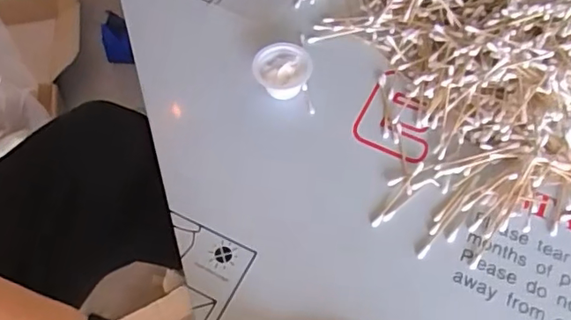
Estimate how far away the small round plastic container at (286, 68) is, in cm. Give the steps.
Edge pixels: (252, 70), (312, 70)
True size ≈ 5.7 cm
Size in the image = 312 − 252 = 60 px
Focal length ≈ 550 px
Distance from the camera = focal length × true size / size in the image = 550 × 5.7 / 60 = 52.2 cm
